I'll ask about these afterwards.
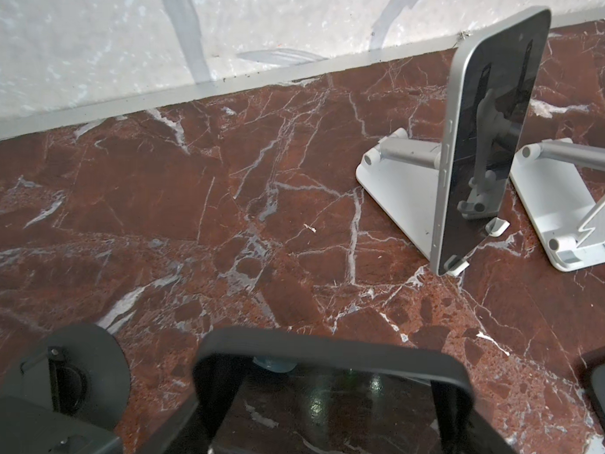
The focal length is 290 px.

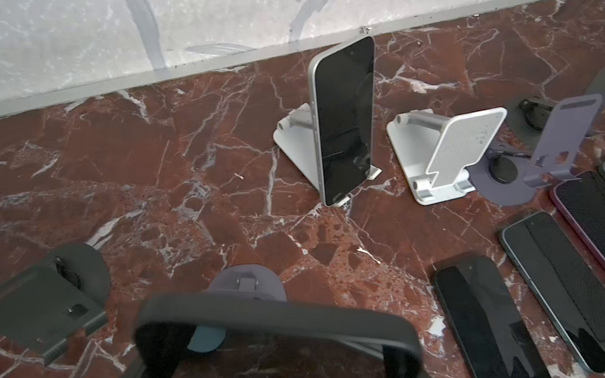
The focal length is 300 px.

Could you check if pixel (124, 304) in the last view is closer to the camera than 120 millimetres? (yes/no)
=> no
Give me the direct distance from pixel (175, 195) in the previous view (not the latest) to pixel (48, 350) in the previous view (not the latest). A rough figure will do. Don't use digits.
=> one hundred thirty-four millimetres
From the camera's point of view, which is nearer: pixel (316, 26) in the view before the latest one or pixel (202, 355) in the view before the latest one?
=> pixel (202, 355) in the view before the latest one
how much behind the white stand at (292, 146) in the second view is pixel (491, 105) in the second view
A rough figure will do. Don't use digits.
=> seventy-eight millimetres
